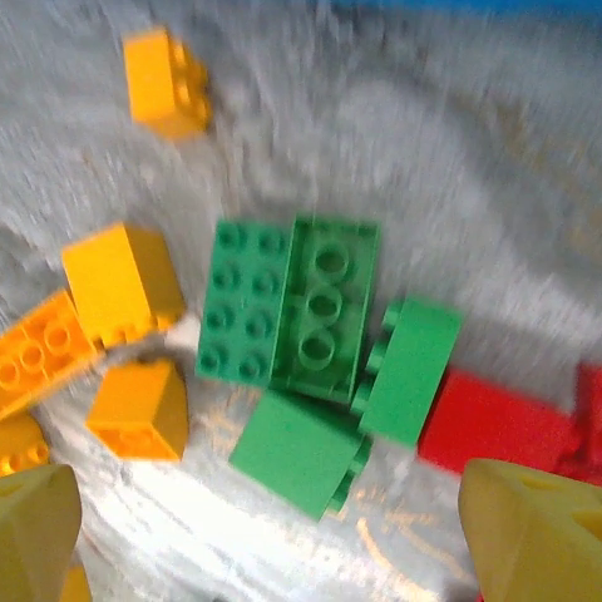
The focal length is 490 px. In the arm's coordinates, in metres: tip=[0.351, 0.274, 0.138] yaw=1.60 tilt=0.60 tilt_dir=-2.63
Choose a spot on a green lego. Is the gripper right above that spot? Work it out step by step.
Green lego: at (301, 448)
Where the gripper would land: (340, 418)
Gap right in the picture ~ -0.012 m
Gap up in the picture ~ -0.010 m
Picture right, in the arm's axes = (cos(yaw), sin(yaw)) = (cos(1.60), sin(1.60)) = (-0.029, 1.000)
Picture up, in the arm's axes = (-sin(yaw), cos(yaw)) = (-1.000, -0.029)
Move = gap right * picture right + gap up * picture up = -0.012 * (-0.029, 1.000) + (-0.010) * (-1.000, -0.029) = (0.010, -0.012) m
Goal = tip + move = (0.351, 0.274) + (0.010, -0.012) = (0.361, 0.262) m
Distance to move = sqrt(0.010**2 + (-0.012)**2) = 0.016 m
Lined up (within 0.02 m)? 0.016 < 0.02, so yes
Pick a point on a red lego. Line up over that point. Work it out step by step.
Red lego: at (479, 419)
Where the gripper would land: (340, 418)
Gap right in the picture ~ 0.045 m
Gap up in the picture ~ 0.002 m
Picture right, in the arm's axes = (cos(yaw), sin(yaw)) = (cos(1.60), sin(1.60)) = (-0.029, 1.000)
Picture up, in the arm's axes = (-sin(yaw), cos(yaw)) = (-1.000, -0.029)
Move = gap right * picture right + gap up * picture up = 0.045 * (-0.029, 1.000) + 0.002 * (-1.000, -0.029) = (-0.003, 0.045) m
Goal = tip + move = (0.351, 0.274) + (-0.003, 0.045) = (0.348, 0.319) m
Distance to move = sqrt((-0.003)**2 + 0.045**2) = 0.045 m
Lined up already (within 0.02 m)? 0.045 >= 0.02, so no
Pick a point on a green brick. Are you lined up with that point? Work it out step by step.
Green brick: at (251, 250)
Where the gripper would land: (340, 418)
Gap right in the picture ~ -0.031 m
Gap up in the picture ~ 0.063 m
Picture right, in the arm's axes = (cos(yaw), sin(yaw)) = (cos(1.60), sin(1.60)) = (-0.029, 1.000)
Picture up, in the arm's axes = (-sin(yaw), cos(yaw)) = (-1.000, -0.029)
Move = gap right * picture right + gap up * picture up = -0.031 * (-0.029, 1.000) + 0.063 * (-1.000, -0.029) = (-0.062, -0.033) m
Goal = tip + move = (0.351, 0.274) + (-0.062, -0.033) = (0.289, 0.241) m
Distance to move = sqrt((-0.062)**2 + (-0.033)**2) = 0.070 m
Lined up (within 0.02 m)? 0.070 >= 0.02, so no
